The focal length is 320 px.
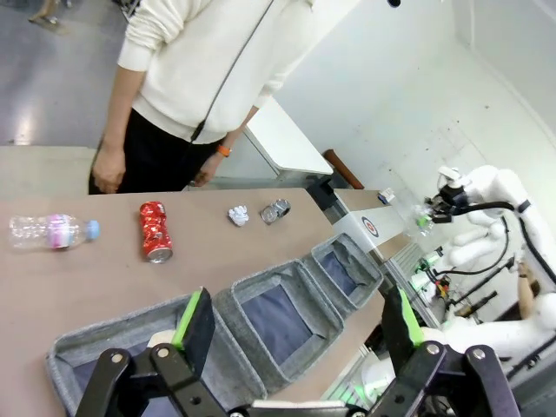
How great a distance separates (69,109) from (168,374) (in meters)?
2.340

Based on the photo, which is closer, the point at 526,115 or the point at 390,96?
the point at 526,115

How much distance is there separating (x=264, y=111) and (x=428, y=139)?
7.583ft

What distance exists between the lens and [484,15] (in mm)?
1899

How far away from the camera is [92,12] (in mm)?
2451

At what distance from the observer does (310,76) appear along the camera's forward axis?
2.251 m

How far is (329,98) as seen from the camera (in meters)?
2.656

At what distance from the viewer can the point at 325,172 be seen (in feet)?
5.576

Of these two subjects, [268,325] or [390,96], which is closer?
[268,325]

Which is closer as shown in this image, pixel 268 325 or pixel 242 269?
pixel 268 325

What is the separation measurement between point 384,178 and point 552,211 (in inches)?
79.67

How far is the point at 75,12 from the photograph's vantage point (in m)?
2.196

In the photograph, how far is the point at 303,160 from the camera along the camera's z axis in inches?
61.94

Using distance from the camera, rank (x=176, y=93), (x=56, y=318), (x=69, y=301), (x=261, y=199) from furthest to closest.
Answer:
(x=261, y=199), (x=176, y=93), (x=69, y=301), (x=56, y=318)

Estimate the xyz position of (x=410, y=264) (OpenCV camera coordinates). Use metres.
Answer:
(0.969, 0.379, 2.189)

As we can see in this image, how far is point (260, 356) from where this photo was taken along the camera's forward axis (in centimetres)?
52.4

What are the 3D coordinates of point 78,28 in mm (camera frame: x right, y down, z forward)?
(-1963, -1805, 2228)

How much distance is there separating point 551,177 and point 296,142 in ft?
9.401

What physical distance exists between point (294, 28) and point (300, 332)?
74.4 centimetres

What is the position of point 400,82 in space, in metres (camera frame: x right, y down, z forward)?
(1.333, -1.441, 3.104)

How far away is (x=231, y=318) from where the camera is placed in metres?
0.550

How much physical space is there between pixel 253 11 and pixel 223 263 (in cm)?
56.8

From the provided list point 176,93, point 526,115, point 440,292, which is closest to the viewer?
point 176,93
